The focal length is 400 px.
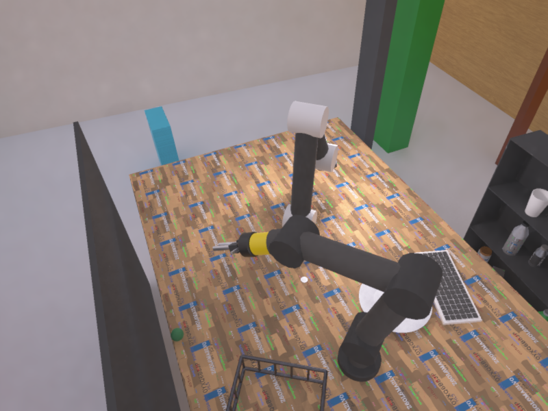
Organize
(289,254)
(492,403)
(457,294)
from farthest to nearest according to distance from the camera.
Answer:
(457,294) → (492,403) → (289,254)

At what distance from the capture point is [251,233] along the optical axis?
1.167 m

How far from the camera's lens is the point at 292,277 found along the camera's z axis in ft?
4.881

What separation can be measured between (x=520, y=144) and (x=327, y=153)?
903mm

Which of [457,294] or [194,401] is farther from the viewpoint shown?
[457,294]

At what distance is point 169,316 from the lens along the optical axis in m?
1.388

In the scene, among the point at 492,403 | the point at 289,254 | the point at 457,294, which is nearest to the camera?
the point at 289,254

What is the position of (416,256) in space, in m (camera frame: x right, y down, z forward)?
(0.322, 0.115, 0.894)

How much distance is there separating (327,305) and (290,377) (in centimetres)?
28.8

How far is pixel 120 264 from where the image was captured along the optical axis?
62.78 inches

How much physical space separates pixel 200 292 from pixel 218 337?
0.635 feet

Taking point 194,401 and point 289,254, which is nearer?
point 289,254

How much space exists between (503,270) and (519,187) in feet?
1.641

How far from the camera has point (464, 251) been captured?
154.8cm

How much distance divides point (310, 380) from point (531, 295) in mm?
1438

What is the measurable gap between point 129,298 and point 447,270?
120.3 cm

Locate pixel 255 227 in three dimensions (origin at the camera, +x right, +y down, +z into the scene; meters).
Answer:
(-0.079, 0.094, 1.671)

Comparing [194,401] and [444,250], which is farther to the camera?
[444,250]

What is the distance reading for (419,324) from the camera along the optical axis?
4.333 feet

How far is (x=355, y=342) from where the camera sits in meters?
1.090

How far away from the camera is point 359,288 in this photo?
144.2cm

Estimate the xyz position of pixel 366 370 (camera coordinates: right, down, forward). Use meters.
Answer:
(0.280, 0.499, 1.196)

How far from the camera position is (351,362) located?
1.203m
